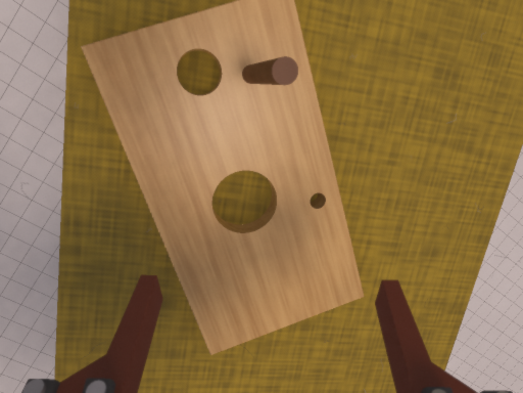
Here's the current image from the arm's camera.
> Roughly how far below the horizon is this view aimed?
roughly 70 degrees
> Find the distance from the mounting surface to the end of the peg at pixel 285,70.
roughly 0.07 metres
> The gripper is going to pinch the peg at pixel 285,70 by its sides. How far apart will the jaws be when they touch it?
roughly 0.01 metres
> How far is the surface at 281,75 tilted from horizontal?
roughly 1 degree
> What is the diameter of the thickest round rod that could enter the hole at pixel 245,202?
roughly 0.04 metres
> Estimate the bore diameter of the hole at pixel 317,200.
roughly 0.01 metres
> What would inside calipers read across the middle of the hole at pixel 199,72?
roughly 0.02 metres
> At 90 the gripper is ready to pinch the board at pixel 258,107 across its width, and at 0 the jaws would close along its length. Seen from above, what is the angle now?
roughly 73 degrees
